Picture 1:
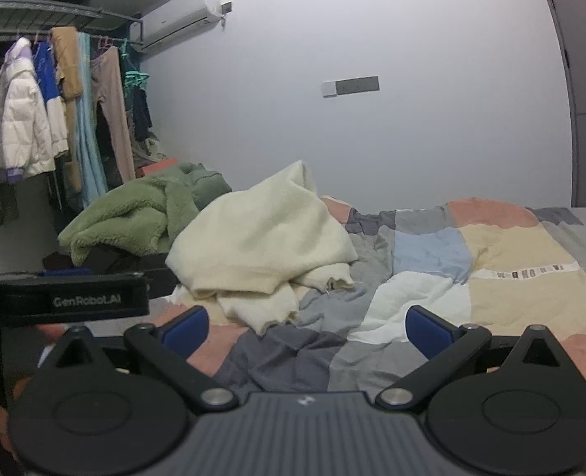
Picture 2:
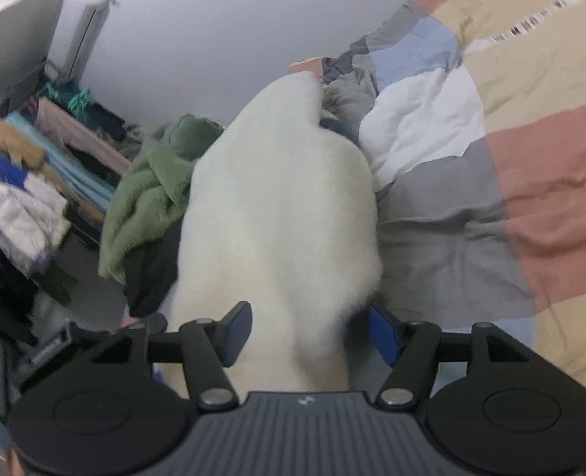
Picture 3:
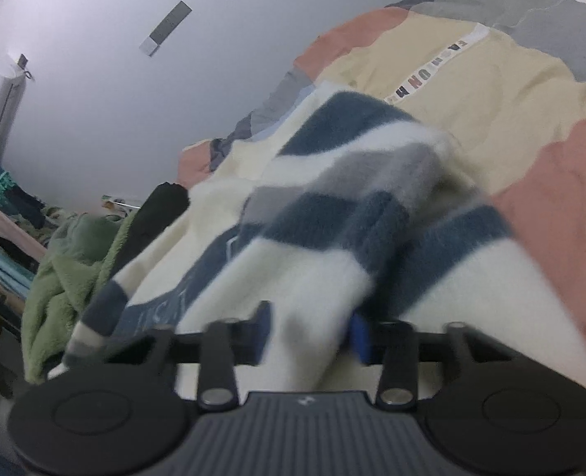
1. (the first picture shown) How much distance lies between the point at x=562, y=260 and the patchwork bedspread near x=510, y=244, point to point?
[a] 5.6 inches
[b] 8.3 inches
a
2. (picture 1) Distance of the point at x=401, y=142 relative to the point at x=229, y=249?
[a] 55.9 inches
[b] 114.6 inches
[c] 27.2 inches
a
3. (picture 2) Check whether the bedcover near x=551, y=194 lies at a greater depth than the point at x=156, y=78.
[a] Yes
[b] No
b
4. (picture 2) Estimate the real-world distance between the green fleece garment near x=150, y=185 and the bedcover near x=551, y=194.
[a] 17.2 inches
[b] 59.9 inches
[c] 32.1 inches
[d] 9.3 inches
c
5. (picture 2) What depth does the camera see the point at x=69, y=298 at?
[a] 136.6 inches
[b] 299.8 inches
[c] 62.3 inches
c
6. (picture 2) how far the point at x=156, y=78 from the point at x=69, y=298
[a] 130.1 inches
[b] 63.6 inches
b
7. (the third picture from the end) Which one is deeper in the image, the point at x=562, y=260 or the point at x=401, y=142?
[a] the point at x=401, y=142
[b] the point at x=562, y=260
a
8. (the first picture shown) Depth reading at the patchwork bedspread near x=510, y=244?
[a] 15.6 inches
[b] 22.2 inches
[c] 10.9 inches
b
